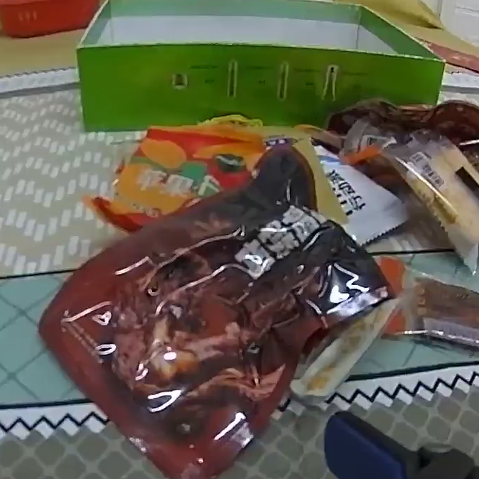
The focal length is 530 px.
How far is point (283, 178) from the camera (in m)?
0.243
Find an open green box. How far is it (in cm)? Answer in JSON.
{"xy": [259, 89], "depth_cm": 36.2}
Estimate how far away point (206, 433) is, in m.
0.184
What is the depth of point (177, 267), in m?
0.222
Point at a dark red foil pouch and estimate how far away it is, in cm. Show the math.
Location: (210, 327)
Opposite edges: (99, 407), (342, 226)
Size in the image = √((342 − 99)² + (407 − 226)²) = 303 px
Real size ≈ 12.6 cm
Distance = focal length × real size / size in the image = 530 × 12.6 / 303 = 22.0 cm
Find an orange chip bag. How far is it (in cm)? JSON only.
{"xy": [188, 170], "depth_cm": 27.2}
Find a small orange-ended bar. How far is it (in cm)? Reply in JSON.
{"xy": [471, 324], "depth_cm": 21.9}
